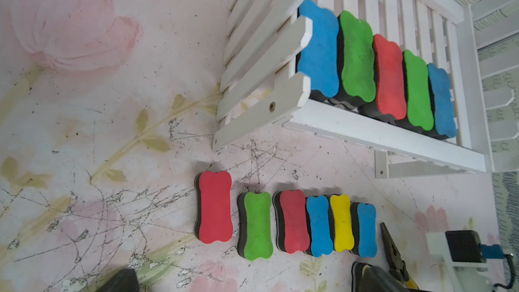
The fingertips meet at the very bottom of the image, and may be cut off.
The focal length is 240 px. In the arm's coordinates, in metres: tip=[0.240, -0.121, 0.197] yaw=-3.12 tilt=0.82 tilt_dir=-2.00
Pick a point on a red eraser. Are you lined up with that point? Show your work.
Red eraser: at (213, 184)
Spot straight below the gripper: (178, 237)
Gap right in the picture ≈ 0.029 m
Gap up in the picture ≈ 0.052 m
Picture right, in the arm's axes = (cos(yaw), sin(yaw)) = (cos(-3.12), sin(-3.12)) = (-1.000, -0.022)
Picture up, in the arm's axes = (-sin(yaw), cos(yaw)) = (0.022, -1.000)
Move = gap right · picture right + gap up · picture up = 0.029 · (-1.000, -0.022) + 0.052 · (0.022, -1.000) = (-0.028, -0.053) m
Target = tip + move = (0.240, -0.121) + (-0.028, -0.053) = (0.212, -0.174) m
Length of the move = √((-0.028)² + (-0.053)²) = 0.060 m
Lined up (within 0.02 m)? 0.060 ≥ 0.02, so no
